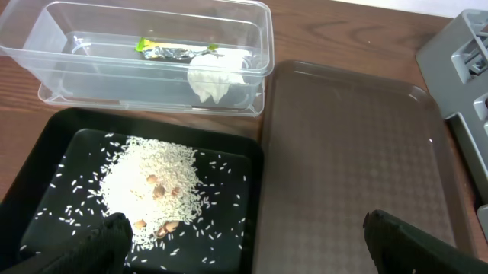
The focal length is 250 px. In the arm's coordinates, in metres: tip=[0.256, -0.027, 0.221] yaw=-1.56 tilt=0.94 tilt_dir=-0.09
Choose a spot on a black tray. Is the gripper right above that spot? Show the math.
Black tray: at (72, 141)
Where the gripper would land: (216, 251)
Error right in the picture ≈ -0.206 m
Error up in the picture ≈ 0.132 m
Picture right, in the arm's axes = (cos(yaw), sin(yaw)) = (cos(-1.56), sin(-1.56)) = (0.011, -1.000)
Picture up, in the arm's axes = (-sin(yaw), cos(yaw)) = (1.000, 0.011)
Move = error right × picture right + error up × picture up = -0.206 × (0.011, -1.000) + 0.132 × (1.000, 0.011) = (0.130, 0.207) m
New position = tip + move = (0.256, -0.027) + (0.130, 0.207) = (0.386, 0.180) m
Length of the move = √(0.130² + 0.207²) = 0.244 m
Lined up (within 0.02 m)? 0.244 ≥ 0.02, so no
